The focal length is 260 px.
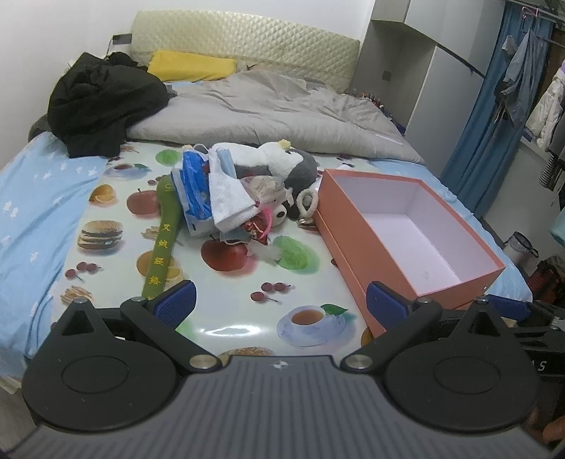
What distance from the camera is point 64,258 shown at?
1.134 feet

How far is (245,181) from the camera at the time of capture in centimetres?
50.8

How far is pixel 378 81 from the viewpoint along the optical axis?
6.737 ft

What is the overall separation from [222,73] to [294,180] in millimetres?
1426

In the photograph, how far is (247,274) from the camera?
0.438m

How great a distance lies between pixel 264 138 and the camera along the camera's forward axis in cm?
78.7

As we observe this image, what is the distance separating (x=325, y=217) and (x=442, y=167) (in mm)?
2430

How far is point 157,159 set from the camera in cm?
65.8

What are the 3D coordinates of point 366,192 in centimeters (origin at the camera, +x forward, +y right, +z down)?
(62.1, 20.6, -6.9)

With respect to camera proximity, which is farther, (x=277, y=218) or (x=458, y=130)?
(x=458, y=130)

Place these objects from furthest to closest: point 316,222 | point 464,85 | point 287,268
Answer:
point 464,85, point 316,222, point 287,268

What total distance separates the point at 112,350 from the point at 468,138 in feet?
9.325

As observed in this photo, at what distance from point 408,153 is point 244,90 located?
81.3 cm

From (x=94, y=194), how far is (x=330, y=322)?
0.564m

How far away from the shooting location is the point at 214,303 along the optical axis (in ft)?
1.238

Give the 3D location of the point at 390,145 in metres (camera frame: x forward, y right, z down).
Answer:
(1.065, 0.481, -0.336)

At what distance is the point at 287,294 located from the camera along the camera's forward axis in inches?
16.49

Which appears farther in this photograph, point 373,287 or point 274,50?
point 274,50

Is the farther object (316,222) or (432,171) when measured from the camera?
(432,171)

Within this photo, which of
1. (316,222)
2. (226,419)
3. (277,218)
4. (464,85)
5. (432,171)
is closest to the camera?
(226,419)

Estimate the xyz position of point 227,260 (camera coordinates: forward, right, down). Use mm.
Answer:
(452, -95, 68)

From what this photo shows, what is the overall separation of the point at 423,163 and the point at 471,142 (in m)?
1.485

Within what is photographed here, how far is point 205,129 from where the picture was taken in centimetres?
74.1
